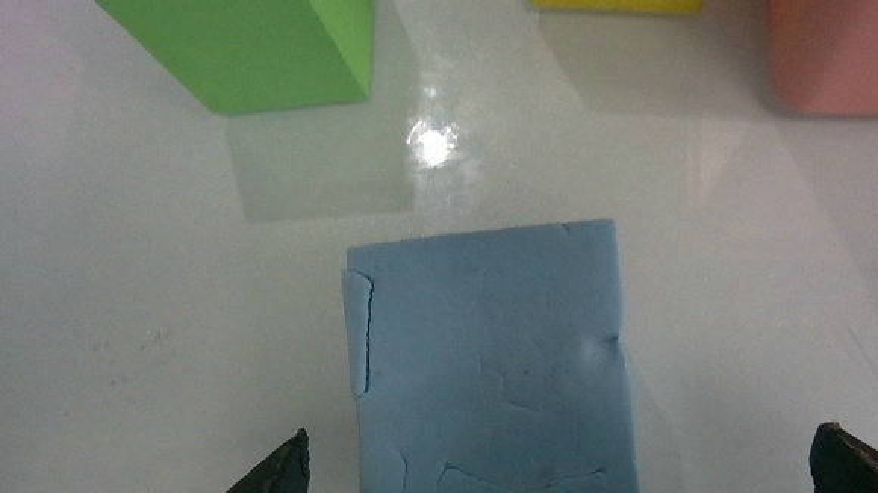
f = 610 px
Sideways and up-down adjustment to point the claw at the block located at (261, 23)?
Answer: left 74 millimetres / up 55 millimetres
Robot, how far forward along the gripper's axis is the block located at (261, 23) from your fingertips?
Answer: approx. 117 millimetres
